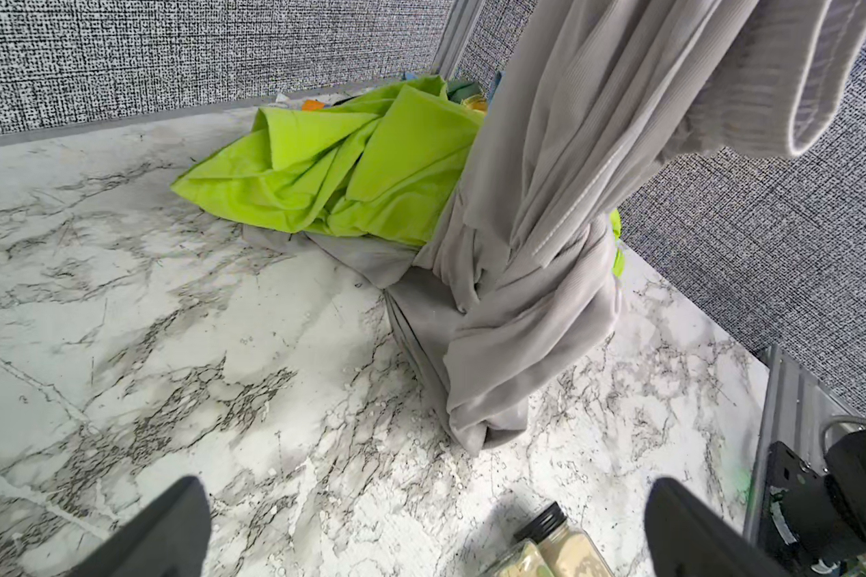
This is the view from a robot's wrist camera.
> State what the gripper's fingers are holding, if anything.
Nothing visible between the fingers
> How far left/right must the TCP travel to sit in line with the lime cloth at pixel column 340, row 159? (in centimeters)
7.3 cm to the left.
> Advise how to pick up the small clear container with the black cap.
Grip its sides gently
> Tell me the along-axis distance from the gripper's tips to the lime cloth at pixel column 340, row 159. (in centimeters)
35.1 cm.
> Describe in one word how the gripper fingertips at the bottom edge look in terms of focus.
Blurry
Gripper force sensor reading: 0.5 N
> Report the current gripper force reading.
The gripper force reading is 0.5 N.
